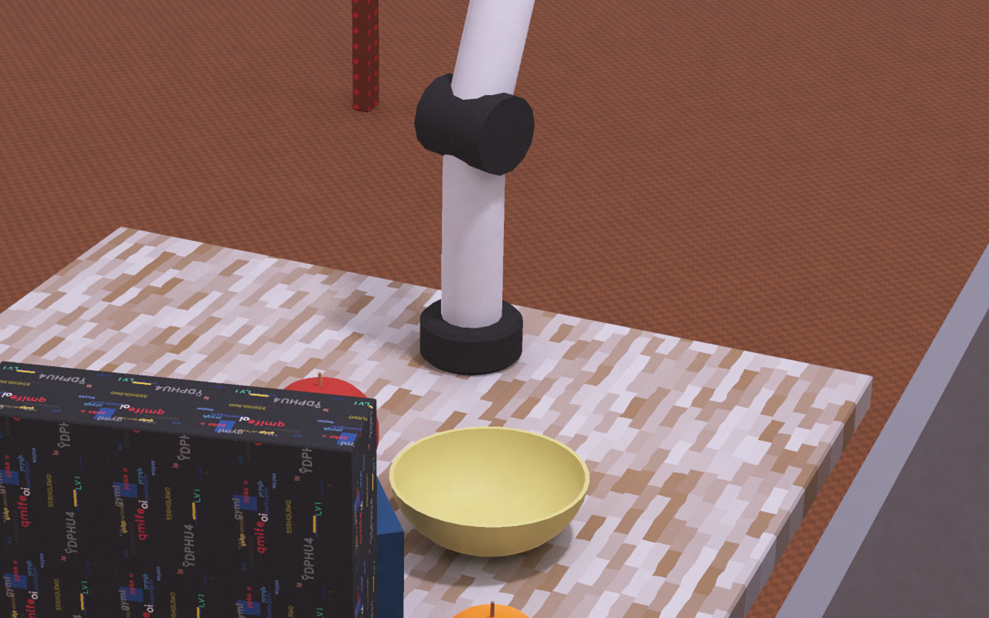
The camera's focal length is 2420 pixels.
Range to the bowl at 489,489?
1.72 meters
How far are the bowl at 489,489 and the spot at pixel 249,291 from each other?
0.39 meters
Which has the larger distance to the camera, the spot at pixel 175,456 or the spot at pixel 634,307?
the spot at pixel 634,307
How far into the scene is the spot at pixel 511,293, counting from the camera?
3.62 meters
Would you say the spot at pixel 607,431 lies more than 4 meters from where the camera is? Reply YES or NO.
NO
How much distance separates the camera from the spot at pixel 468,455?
1.73 meters
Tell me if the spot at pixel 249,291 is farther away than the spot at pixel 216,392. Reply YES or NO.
YES
